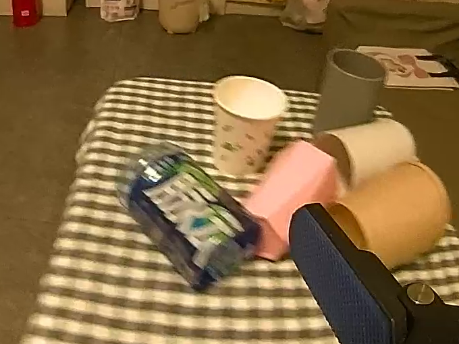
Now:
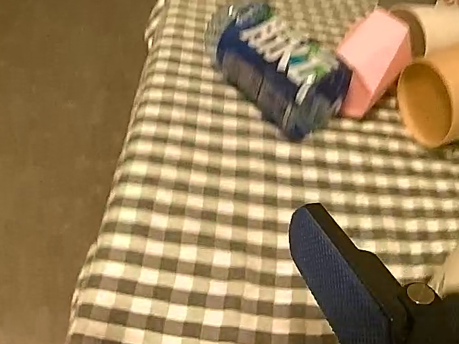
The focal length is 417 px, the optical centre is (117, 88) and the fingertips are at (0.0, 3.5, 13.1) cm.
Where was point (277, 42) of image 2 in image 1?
[182, 202]
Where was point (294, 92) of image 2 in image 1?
[194, 255]
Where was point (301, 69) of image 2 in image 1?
[202, 234]
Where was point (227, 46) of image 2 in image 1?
[137, 199]
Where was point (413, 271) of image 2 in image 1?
out of view
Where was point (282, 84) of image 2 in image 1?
[186, 244]
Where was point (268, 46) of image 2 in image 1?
[172, 207]
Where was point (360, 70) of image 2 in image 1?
[271, 220]
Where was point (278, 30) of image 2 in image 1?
[185, 187]
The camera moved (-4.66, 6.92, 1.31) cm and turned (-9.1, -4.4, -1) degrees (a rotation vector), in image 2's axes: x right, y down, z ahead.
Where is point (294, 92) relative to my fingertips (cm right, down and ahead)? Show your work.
Same point in image 1: (194, 255)
Lens distortion: too large to triangulate
Depth ≈ 25.8 cm
Right of the camera ≈ 11.7 cm
Down from the camera ≈ 0.3 cm
From the fingertips = (right, down, depth) - fingertips = (11.7, 0.3, 25.8) - (0.0, 3.5, 13.1) = (11.7, -3.2, 12.7) cm
Between the fingers? no
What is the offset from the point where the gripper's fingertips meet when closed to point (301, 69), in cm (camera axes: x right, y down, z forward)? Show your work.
Same point in image 1: (202, 234)
Lens distortion: too large to triangulate
Depth ≈ 25.9 cm
Right of the camera ≈ 12.3 cm
Down from the camera ≈ -1.2 cm
From the fingertips = (right, down, depth) - fingertips = (12.3, -1.2, 25.9) - (0.0, 3.5, 13.1) = (12.3, -4.7, 12.8) cm
Between the fingers? no
